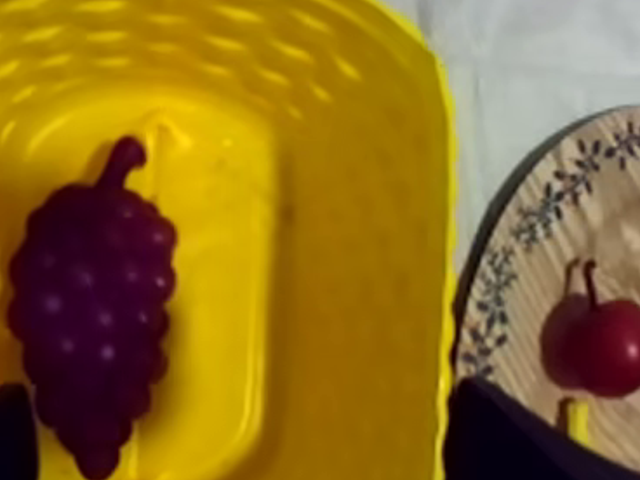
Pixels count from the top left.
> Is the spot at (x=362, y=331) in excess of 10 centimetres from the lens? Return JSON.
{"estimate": true}
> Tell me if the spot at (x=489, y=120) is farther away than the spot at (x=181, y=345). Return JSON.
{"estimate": true}
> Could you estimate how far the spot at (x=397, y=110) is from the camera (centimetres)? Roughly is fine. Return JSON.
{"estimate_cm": 24}
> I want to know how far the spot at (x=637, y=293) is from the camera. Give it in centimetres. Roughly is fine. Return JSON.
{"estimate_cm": 35}
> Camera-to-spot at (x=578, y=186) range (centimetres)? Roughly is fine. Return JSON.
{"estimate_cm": 34}
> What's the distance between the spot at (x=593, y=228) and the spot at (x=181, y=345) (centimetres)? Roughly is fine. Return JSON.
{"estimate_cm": 22}
